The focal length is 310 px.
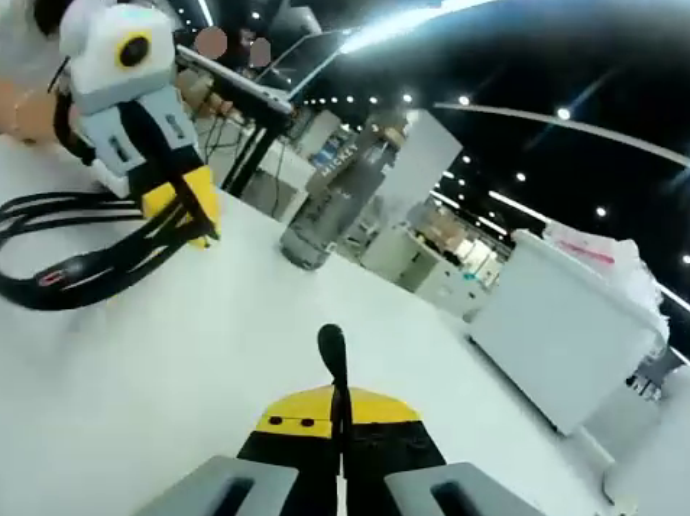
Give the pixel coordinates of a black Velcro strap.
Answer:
[333, 353]

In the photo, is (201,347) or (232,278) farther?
(232,278)

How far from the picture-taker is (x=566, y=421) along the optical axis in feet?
1.284

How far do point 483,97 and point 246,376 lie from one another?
14.015 ft

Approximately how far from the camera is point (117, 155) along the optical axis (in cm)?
15.3

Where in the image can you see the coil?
(55, 255)

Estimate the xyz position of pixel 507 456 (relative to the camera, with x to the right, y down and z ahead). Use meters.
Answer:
(0.179, 0.227, 0.255)

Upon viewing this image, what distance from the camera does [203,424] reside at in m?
0.124

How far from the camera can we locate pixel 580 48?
1534 mm

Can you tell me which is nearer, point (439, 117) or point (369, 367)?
point (369, 367)

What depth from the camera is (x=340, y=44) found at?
0.546m

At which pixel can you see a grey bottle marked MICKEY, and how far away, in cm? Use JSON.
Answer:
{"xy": [334, 204], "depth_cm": 38.8}

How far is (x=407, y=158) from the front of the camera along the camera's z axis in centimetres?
470.3

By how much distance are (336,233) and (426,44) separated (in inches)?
152.24

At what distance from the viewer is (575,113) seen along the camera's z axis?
230.8cm

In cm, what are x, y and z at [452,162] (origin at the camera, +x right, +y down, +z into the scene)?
(182.9, -161.7, 482.0)

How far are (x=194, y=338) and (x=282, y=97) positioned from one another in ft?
1.724

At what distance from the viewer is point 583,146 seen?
2.666 m

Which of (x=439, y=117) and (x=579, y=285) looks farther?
(x=439, y=117)

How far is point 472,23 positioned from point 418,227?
2.682 meters
